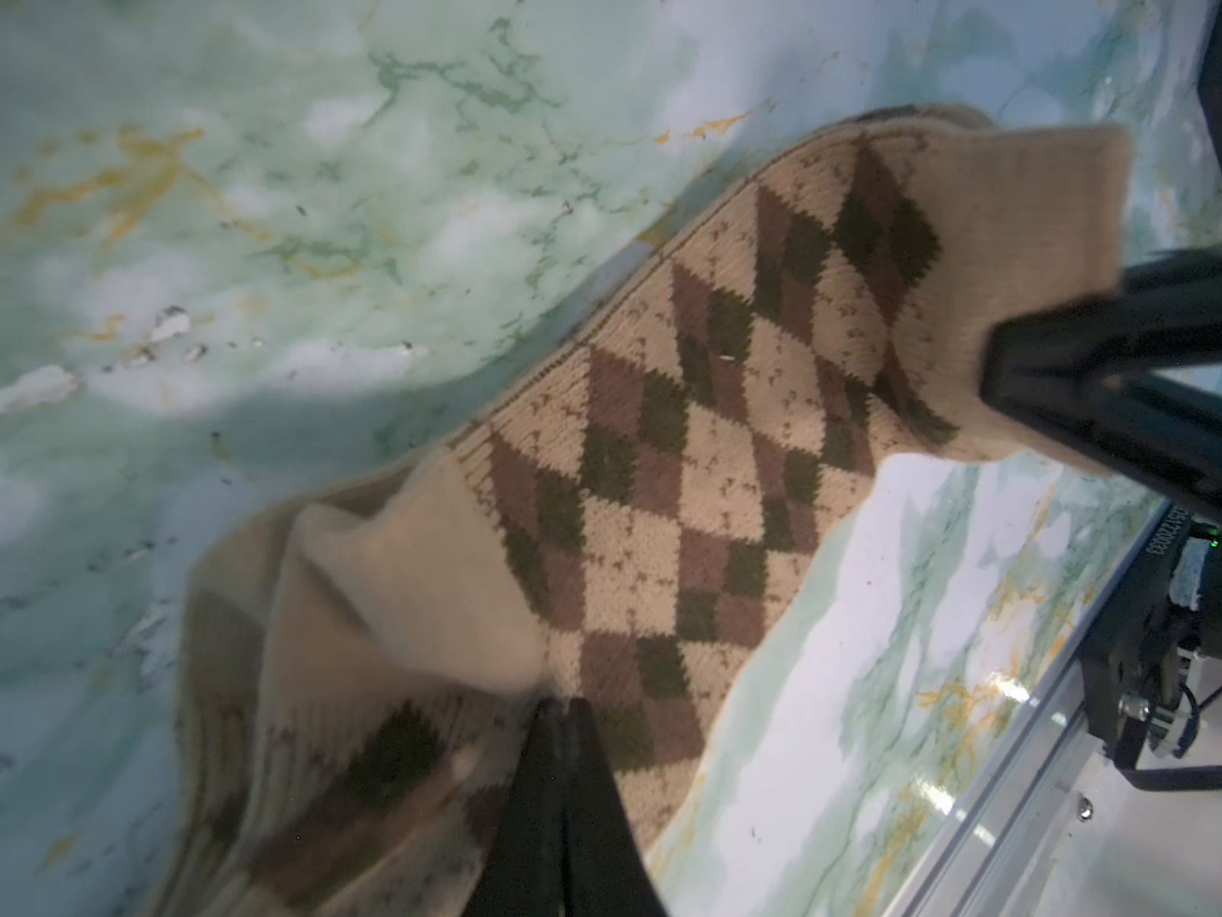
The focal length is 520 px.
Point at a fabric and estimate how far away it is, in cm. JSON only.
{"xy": [585, 550], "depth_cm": 9.9}
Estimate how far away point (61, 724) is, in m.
0.070
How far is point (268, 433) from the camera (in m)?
0.079
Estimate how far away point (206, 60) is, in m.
0.072
